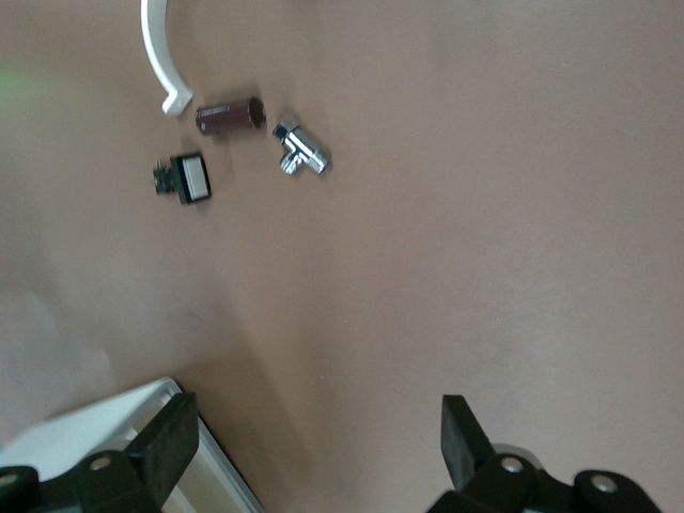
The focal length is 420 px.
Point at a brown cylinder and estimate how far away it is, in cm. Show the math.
Position in the image: (230, 115)
Endpoints: (195, 121), (264, 111)
Span in pixels = sqrt((264 - 195)**2 + (121 - 111)**2) = 70 px
True span ~ 6.7 cm
Distance from the camera = focal length * true span / span in pixels = 420 * 6.7 / 70 = 40.2 cm
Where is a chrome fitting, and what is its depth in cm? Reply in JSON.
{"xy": [298, 150], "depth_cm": 38.3}
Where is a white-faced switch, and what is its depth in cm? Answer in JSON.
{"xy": [184, 180], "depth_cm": 41.8}
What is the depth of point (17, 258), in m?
0.581
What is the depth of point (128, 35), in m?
0.415
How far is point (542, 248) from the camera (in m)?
0.366
